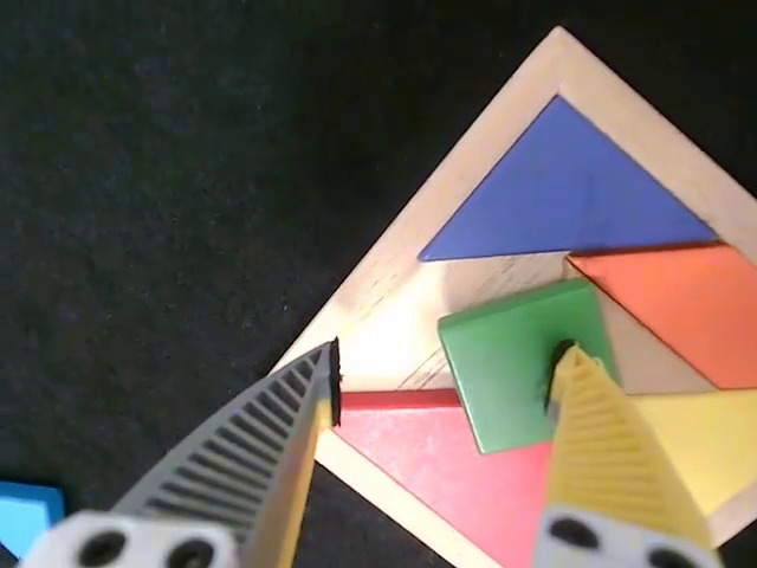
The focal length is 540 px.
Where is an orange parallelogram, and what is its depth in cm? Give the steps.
Location: (674, 302)
Endpoints: (654, 333), (726, 246)
Apparent span = √((726 - 654)² + (333 - 246)²) = 113 px
Real span ≈ 2.5 cm
Distance = focal length × real span / apparent span = 540 × 2.5 / 113 = 11.9 cm
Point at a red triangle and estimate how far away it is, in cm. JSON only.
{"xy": [438, 462], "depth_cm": 14.2}
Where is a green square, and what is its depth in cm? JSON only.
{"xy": [521, 361], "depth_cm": 12.7}
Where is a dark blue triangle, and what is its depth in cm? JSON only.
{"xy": [568, 189], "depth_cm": 12.2}
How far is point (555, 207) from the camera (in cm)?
12.4
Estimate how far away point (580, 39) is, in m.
0.117
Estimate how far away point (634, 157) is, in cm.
11.9
